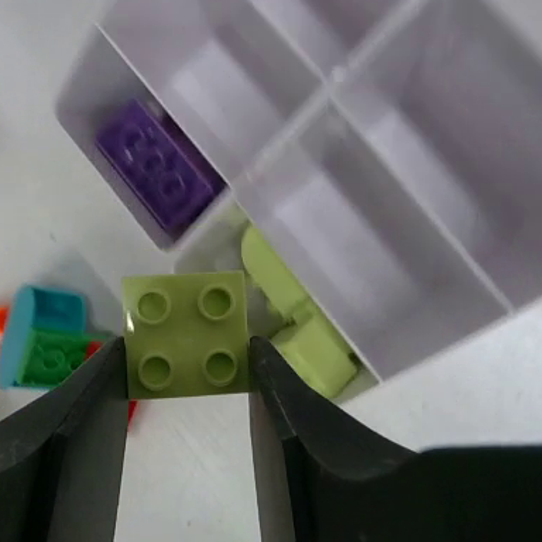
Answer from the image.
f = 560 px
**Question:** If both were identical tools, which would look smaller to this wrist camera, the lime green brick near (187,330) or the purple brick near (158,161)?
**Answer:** the purple brick

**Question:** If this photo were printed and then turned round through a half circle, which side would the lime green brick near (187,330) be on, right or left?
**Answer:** right

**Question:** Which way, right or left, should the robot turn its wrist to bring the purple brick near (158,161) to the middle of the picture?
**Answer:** left

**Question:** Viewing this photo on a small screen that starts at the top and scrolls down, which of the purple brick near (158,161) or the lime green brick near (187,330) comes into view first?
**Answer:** the purple brick

